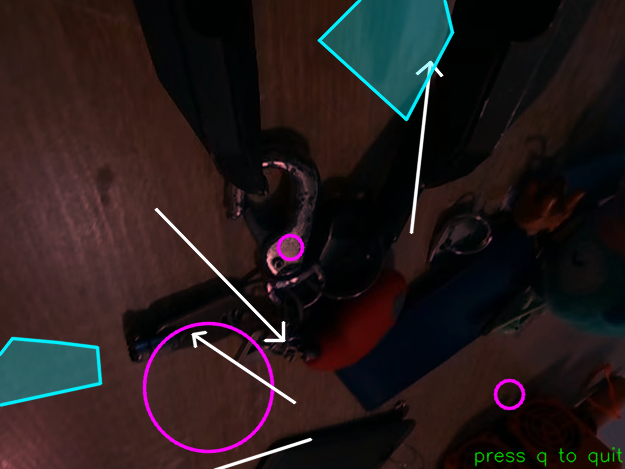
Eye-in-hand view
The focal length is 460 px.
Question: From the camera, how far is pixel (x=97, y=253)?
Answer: 113 millimetres

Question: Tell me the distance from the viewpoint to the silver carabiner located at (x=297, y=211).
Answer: 129 millimetres

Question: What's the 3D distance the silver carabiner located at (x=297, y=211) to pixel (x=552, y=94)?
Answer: 110 millimetres

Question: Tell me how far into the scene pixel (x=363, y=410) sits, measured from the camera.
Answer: 248 millimetres

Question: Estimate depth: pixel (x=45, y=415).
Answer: 135 millimetres

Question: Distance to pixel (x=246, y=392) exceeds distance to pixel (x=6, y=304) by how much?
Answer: 74 millimetres

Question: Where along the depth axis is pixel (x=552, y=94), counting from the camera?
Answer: 169 millimetres

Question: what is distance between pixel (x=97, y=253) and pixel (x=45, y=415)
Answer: 61 millimetres

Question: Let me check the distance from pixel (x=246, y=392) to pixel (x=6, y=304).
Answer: 100 millimetres

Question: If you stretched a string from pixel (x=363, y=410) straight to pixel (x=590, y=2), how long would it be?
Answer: 225 millimetres

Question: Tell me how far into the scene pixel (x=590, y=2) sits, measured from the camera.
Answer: 63 millimetres

